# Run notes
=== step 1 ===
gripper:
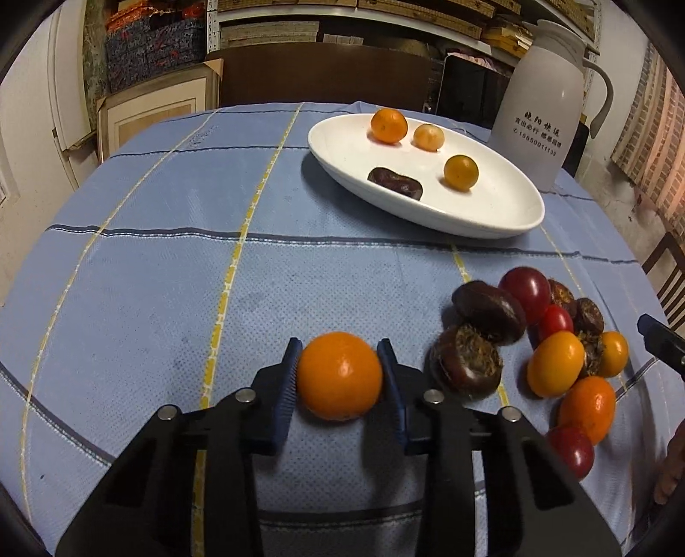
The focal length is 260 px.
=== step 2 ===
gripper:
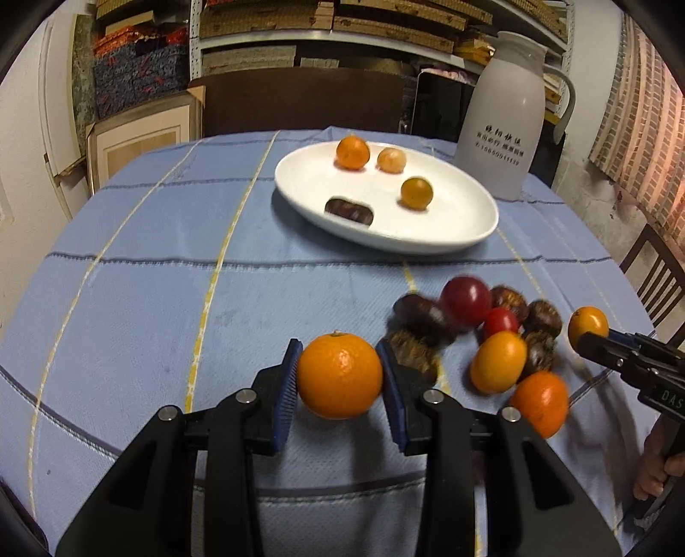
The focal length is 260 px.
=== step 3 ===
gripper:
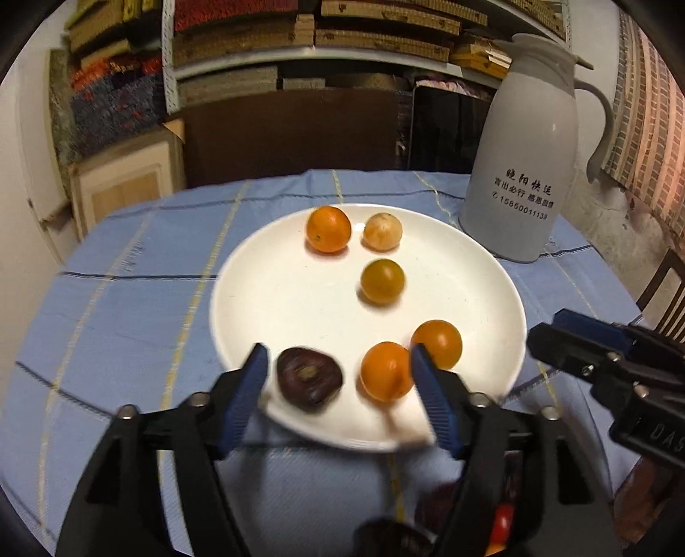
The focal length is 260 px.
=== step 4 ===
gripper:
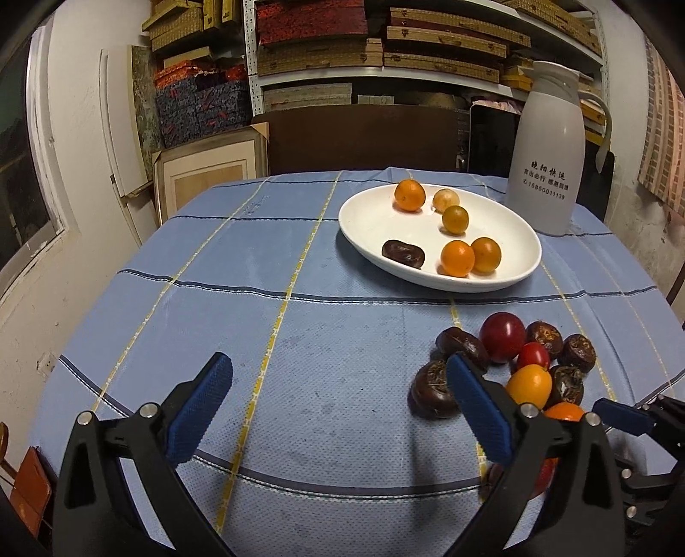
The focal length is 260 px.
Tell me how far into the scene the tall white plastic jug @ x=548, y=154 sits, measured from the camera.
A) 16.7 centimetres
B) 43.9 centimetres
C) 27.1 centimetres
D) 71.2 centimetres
C) 27.1 centimetres
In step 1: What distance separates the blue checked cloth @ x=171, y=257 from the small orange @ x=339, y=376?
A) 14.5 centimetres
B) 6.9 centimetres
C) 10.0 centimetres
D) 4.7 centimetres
A) 14.5 centimetres
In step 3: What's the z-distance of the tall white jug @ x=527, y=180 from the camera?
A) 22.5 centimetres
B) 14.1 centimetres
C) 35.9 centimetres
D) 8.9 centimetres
A) 22.5 centimetres
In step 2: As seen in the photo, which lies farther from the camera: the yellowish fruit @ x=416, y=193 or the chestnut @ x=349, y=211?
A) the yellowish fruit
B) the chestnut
A) the yellowish fruit
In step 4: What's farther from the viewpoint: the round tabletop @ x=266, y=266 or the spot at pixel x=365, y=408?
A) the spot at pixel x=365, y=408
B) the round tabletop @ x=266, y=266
B) the round tabletop @ x=266, y=266
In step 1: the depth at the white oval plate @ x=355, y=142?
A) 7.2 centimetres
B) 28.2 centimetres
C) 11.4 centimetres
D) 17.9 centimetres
B) 28.2 centimetres
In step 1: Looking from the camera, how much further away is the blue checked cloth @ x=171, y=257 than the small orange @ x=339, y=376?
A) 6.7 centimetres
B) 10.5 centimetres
A) 6.7 centimetres
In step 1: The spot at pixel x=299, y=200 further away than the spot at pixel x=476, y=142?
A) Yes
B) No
B) No
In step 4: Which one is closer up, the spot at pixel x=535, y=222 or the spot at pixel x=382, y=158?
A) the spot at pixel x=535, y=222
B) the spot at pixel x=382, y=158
A) the spot at pixel x=535, y=222
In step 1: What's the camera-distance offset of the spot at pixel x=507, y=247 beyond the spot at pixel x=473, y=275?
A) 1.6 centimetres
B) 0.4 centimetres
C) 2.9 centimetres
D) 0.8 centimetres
C) 2.9 centimetres
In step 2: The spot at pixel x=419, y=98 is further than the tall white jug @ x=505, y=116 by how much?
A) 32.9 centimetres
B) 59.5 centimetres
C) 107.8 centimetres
B) 59.5 centimetres
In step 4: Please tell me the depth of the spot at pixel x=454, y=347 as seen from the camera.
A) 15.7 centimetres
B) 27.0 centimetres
A) 15.7 centimetres
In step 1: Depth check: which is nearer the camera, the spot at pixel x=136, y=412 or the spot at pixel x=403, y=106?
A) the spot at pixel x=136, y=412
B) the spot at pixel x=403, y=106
A) the spot at pixel x=136, y=412
